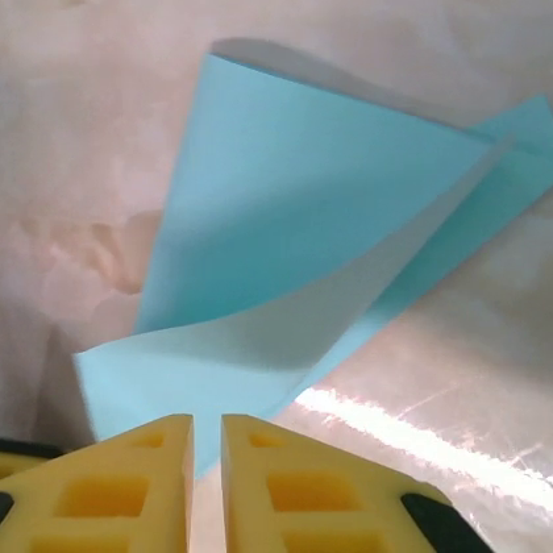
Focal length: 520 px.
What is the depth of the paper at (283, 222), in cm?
12.5
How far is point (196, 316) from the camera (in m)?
0.14
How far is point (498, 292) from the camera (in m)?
0.10
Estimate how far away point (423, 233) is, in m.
0.10
